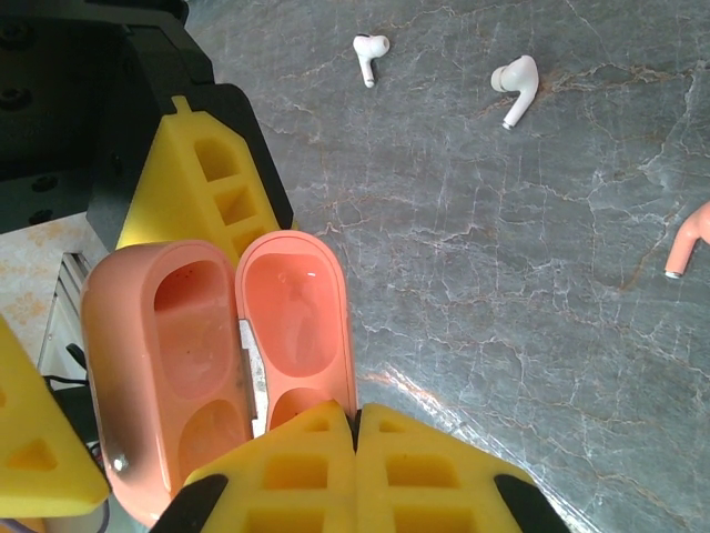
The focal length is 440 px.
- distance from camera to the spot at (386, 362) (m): 0.26
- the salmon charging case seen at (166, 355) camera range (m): 0.08
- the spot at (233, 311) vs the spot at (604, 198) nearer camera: spot at (233, 311)
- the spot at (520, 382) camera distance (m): 0.21
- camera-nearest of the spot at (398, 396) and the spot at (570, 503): spot at (570, 503)
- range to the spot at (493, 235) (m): 0.22
